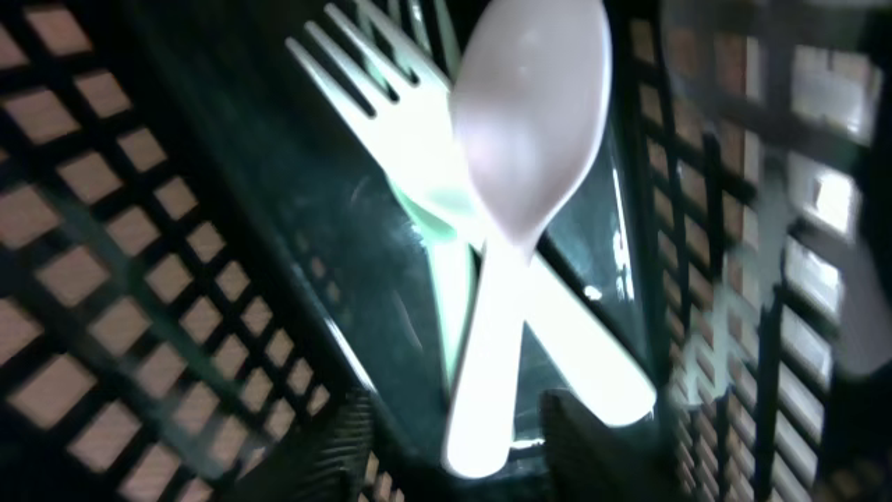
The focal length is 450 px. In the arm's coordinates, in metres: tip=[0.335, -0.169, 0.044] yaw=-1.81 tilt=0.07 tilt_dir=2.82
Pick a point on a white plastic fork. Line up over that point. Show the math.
White plastic fork: pixel (404, 134)
Spot straight below the gripper: (447, 292)
Error right in the image ≈ -0.010 m
Error up in the image ≈ 0.047 m
Image right, in the arm's axes = (cos(yaw), sin(yaw)) = (cos(-1.81), sin(-1.81)) = (-0.237, -0.972)
Image up, in the arm's axes = (-sin(yaw), cos(yaw)) = (0.972, -0.237)
Move = error right × image right + error up × image up = -0.010 × (-0.237, -0.972) + 0.047 × (0.972, -0.237) = (0.048, -0.001) m
New position = tip + move = (0.335, -0.169) + (0.048, -0.001) = (0.383, -0.170) m
Distance to move = √(0.048² + (-0.001)²) = 0.048 m
Lined up already (within 0.02 m)? 0.048 ≥ 0.02, so no
